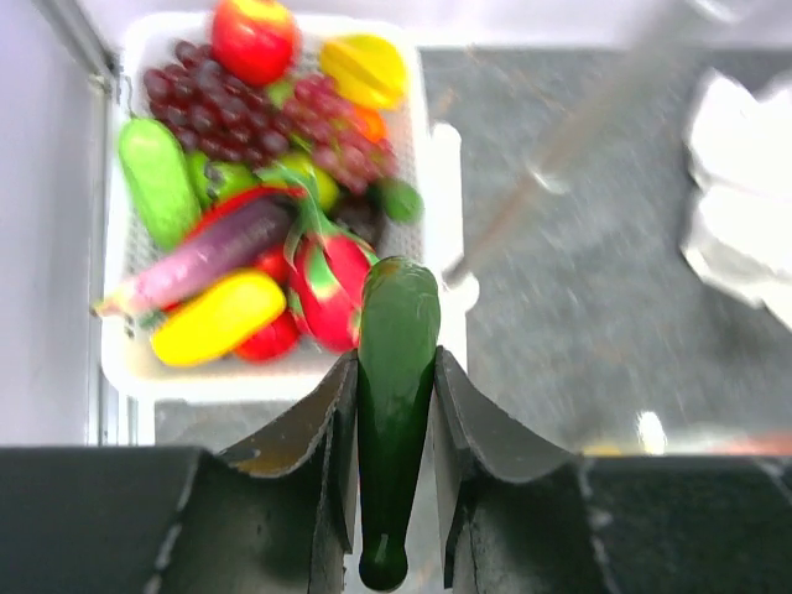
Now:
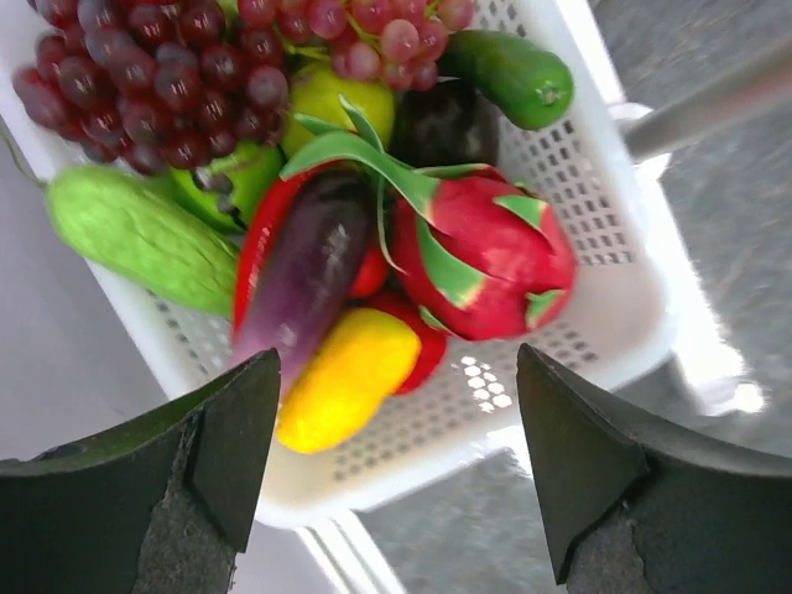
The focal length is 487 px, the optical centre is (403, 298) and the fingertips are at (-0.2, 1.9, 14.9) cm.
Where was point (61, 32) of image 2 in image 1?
[184, 68]
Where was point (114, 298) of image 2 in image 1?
[113, 198]
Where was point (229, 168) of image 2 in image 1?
[227, 172]
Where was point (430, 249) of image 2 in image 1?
[315, 258]
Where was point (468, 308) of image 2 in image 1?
[321, 303]
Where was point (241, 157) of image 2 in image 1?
[237, 170]
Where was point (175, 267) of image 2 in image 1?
[166, 197]
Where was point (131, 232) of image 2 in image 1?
[159, 163]
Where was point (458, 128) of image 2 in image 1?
[364, 222]
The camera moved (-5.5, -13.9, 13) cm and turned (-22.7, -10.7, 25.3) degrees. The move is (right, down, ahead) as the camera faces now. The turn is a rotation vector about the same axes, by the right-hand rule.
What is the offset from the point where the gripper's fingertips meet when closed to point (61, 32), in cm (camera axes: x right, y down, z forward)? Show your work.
In image 1: (184, 68)
Lens distortion: small
With the camera's turn undone = (184, 68) rotated by (22.7, 10.7, -25.3) degrees = (110, -57)
Parallax in y = -57 - 32 = -89 px
Pixels from centre = -57 - 298 = -355 px
Depth = (focal length * move down - pixels from centre * move ahead) / parallax = (487 * (-13.9) - (-355) * 13) / (-89) = (-6769.3 - (-4615)) / (-89) = -2154.3 / (-89) = 24.2 cm
Right of the camera ~ -17.2 cm
Down from the camera ~ -13.4 cm
Offset = (right, down, depth) - fingertips = (-17.2, -13.4, 24.2) - (-0.2, 1.9, 14.9) = (-17.0, -15.3, 9.3) cm
Between the fingers? no
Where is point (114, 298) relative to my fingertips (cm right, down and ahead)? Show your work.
In image 1: (113, 198)
Lens distortion: small
With the camera's turn undone = (113, 198) rotated by (22.7, 10.7, -25.3) degrees = (143, 123)
Parallax in y = 123 - 298 = -175 px
Pixels from centre = 123 - 298 = -175 px
Depth = (focal length * move down - pixels from centre * move ahead) / parallax = (487 * (-13.9) - (-175) * 13) / (-175) = (-6769.3 - (-2275)) / (-175) = -4494.3 / (-175) = 25.7 cm
Right of the camera = (x - centre x) * depth / focal length = (114 - 403) * 25.7 / 487 = -15.3 cm
Down from the camera = (y - centre y) * depth / focal length = (298 - 298) * 25.7 / 487 = 0.0 cm
Offset = (right, down, depth) - fingertips = (-15.3, 0.0, 25.7) - (-0.2, 1.9, 14.9) = (-15.1, -1.9, 10.8) cm
Between the fingers? no
